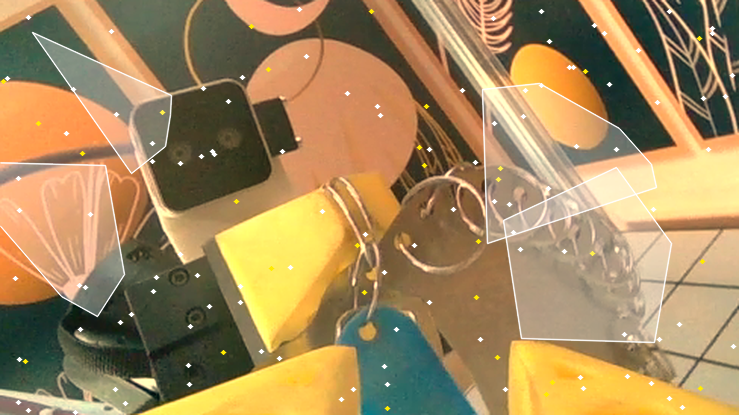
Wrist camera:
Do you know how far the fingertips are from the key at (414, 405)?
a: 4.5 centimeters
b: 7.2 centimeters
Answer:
a
